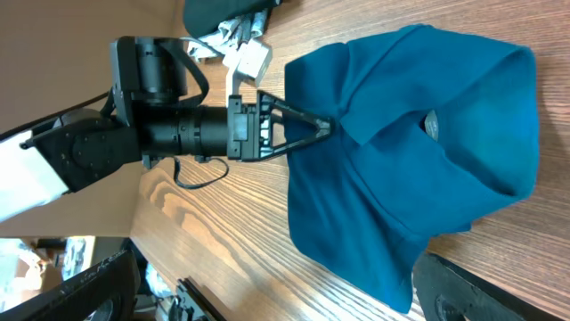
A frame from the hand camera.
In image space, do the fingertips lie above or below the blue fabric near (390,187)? below
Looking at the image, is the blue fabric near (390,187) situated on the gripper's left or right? right
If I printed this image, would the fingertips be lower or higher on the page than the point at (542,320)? higher
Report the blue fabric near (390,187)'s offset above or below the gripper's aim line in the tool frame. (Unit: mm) down: 68 millimeters
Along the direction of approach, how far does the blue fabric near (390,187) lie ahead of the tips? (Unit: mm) 170 millimeters
